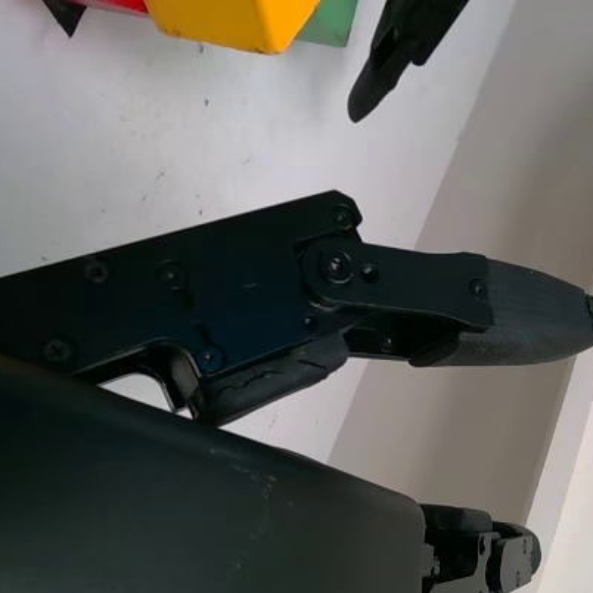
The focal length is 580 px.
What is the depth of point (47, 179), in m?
0.219
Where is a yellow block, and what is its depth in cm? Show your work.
Location: (227, 22)
Opposite edges: (157, 27), (303, 27)
Size in the image = 303 - 157 = 146 px
Real size ~ 4.8 cm
Depth = focal length * real size / size in the image = 580 * 4.8 / 146 = 19.1 cm
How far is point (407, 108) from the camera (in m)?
0.530
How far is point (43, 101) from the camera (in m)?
0.207
